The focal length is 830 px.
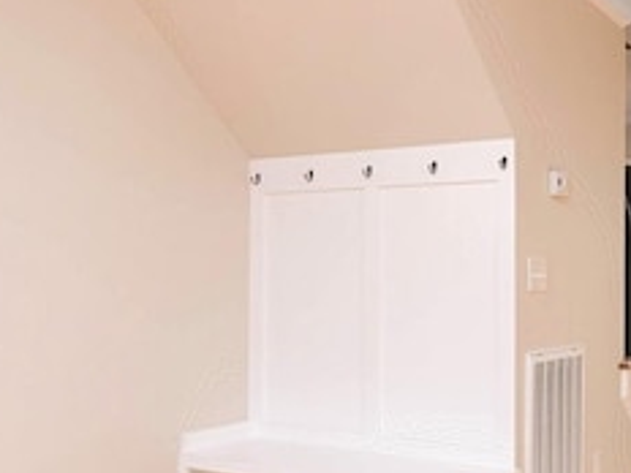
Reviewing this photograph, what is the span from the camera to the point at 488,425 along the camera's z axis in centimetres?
283

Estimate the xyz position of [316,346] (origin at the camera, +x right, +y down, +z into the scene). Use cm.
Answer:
(2, 44, 335)

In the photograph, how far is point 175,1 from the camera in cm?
307

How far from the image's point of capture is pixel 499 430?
2.80 meters

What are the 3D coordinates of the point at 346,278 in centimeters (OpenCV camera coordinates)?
(14, 17, 328)

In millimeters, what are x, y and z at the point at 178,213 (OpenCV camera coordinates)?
(-485, -78, 3270)

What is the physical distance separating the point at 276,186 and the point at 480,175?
946 mm

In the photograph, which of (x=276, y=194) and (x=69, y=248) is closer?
(x=69, y=248)

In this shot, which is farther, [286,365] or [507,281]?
[286,365]

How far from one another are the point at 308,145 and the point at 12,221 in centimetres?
111

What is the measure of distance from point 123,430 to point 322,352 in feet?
2.56

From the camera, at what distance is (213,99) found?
339cm

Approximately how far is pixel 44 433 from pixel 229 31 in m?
1.47

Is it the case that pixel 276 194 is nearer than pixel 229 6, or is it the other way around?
pixel 229 6

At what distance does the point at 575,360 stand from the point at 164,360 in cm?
158

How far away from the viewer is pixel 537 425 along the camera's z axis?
9.50 ft

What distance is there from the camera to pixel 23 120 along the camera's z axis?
9.20ft

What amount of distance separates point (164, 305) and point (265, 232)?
0.54m

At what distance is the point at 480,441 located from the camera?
9.34ft

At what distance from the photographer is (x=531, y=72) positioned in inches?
117

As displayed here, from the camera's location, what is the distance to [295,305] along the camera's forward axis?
135 inches
